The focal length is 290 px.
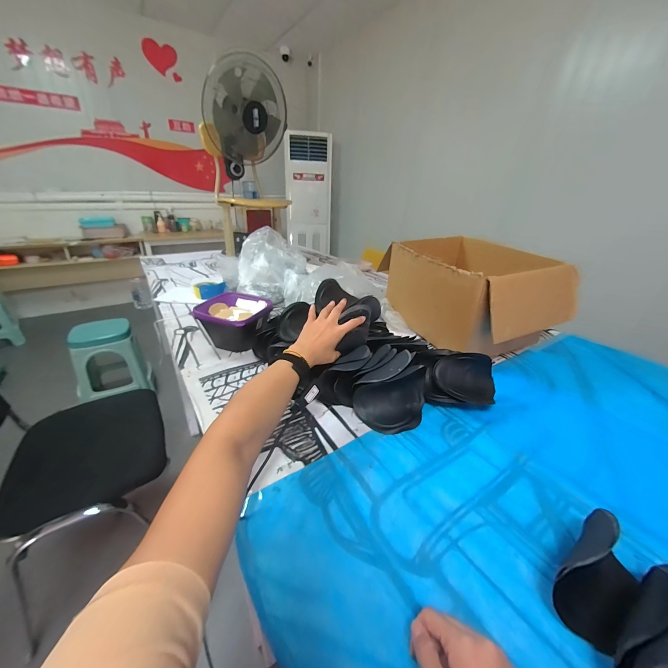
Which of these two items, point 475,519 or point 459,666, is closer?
point 459,666

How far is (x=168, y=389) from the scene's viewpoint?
2040 millimetres

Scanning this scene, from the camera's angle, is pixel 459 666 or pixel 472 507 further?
pixel 472 507

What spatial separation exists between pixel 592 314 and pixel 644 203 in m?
0.74

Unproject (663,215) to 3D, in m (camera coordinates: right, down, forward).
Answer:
(1.850, -0.664, 1.643)

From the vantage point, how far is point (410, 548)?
0.40 m

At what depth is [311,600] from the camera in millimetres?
344

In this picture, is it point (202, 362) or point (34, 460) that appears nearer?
point (202, 362)

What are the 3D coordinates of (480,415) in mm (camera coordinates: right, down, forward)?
(325, 180, 648)

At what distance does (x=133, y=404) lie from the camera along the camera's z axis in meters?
1.15

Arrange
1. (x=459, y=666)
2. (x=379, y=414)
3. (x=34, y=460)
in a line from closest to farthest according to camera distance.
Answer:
(x=459, y=666) < (x=379, y=414) < (x=34, y=460)

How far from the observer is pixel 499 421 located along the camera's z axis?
2.080 feet

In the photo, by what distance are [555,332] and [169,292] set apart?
5.469ft

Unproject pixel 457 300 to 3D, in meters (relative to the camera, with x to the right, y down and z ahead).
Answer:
(0.342, -0.093, 0.811)

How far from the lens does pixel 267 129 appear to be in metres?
1.54

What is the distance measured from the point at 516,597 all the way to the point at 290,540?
29.0cm

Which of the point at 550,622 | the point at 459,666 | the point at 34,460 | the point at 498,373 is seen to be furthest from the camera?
the point at 34,460

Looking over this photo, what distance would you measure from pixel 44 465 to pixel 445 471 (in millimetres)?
1239

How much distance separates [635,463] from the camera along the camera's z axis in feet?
1.85

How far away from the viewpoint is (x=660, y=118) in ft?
5.54

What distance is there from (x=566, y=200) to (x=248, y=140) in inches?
88.12

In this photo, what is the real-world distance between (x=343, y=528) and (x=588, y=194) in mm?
2605

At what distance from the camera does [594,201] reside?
6.400 feet
